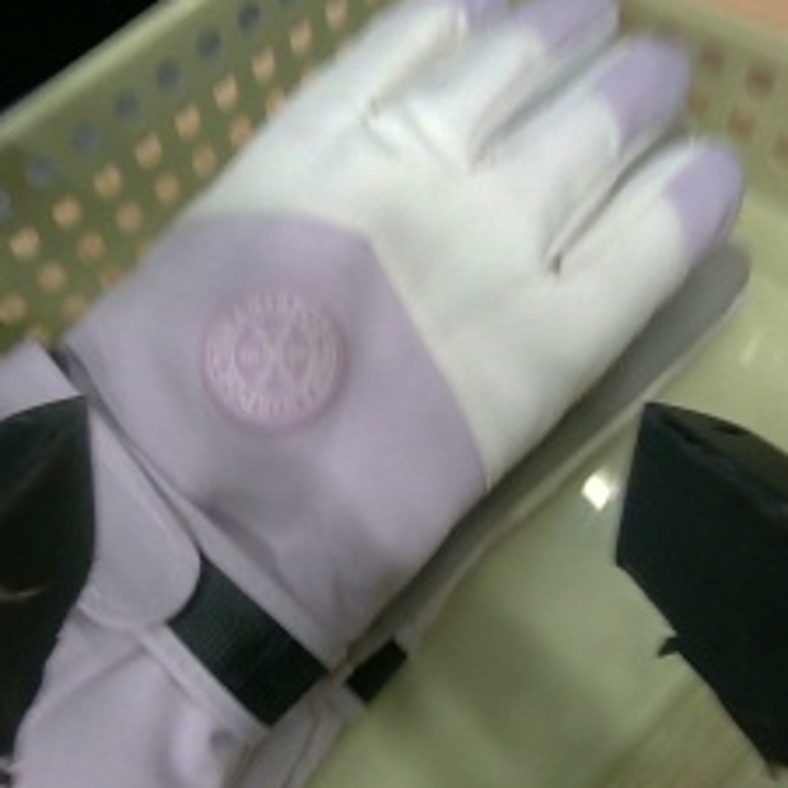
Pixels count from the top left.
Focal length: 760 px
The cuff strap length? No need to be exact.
3cm
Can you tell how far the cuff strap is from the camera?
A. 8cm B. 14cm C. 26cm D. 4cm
B.
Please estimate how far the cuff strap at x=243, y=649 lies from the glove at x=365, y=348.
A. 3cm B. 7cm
B.
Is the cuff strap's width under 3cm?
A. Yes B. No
A.
